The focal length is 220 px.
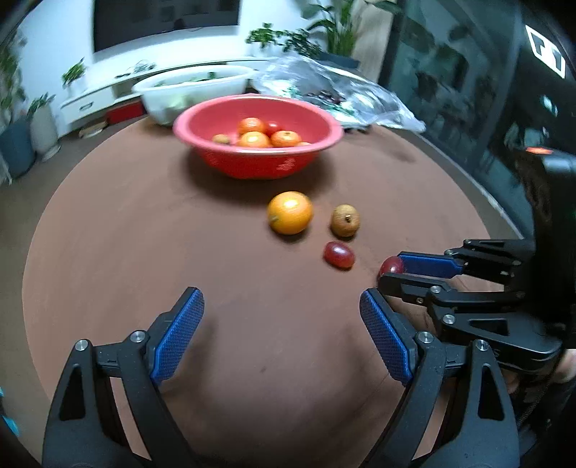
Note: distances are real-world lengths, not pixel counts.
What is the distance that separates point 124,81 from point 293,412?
6.927 feet

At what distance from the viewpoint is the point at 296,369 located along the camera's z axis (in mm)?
122

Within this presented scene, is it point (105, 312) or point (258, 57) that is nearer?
point (105, 312)

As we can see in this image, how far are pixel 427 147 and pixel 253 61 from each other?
1812mm

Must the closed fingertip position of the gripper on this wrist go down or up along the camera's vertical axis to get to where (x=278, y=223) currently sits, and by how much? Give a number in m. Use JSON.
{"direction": "up", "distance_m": 0.041}

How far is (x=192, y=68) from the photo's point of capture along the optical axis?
15.06 inches

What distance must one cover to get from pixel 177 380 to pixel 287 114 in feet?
1.107

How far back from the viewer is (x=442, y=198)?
10.86 inches

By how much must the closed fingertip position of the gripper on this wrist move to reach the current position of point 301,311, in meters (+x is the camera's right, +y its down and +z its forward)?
(0.014, 0.022, 0.019)

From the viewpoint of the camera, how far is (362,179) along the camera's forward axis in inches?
10.67

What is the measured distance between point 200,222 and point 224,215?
2.4 cm

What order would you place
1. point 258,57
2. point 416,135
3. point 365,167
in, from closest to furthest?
point 365,167
point 258,57
point 416,135

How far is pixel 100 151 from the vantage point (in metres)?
0.272

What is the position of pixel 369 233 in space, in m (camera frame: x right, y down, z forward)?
(0.088, 0.002, 0.207)

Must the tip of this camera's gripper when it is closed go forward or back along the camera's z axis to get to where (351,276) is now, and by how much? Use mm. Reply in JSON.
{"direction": "forward", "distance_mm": 42}

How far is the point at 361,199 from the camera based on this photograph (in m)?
0.241

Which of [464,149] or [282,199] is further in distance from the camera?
[464,149]

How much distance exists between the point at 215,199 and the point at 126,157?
0.188 meters

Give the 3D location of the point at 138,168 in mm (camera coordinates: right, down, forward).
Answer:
(-189, -84, 242)

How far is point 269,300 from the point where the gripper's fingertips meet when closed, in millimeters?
28

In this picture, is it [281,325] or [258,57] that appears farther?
[258,57]

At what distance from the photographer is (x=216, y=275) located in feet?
0.529

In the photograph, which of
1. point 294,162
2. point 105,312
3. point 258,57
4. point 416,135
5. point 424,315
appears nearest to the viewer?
point 105,312

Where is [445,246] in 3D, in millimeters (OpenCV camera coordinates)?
(192, 18, 208)

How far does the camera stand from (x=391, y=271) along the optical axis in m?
0.155

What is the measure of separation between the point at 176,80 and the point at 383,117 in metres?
0.437

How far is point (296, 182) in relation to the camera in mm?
247
